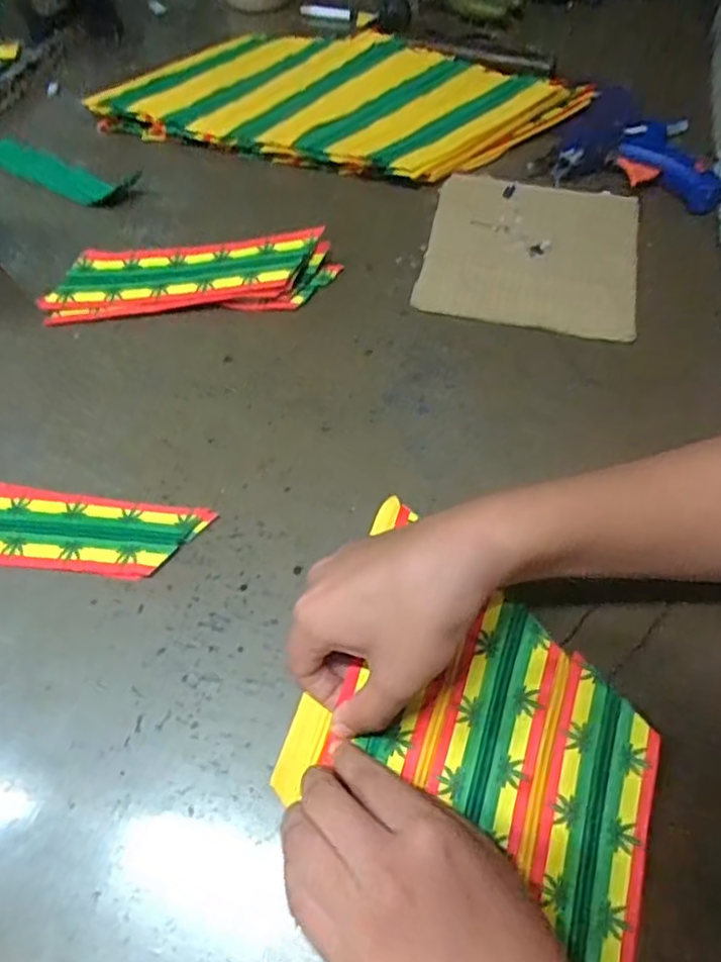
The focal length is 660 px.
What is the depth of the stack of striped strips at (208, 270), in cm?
47.2
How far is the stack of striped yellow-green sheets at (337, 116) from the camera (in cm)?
58.6
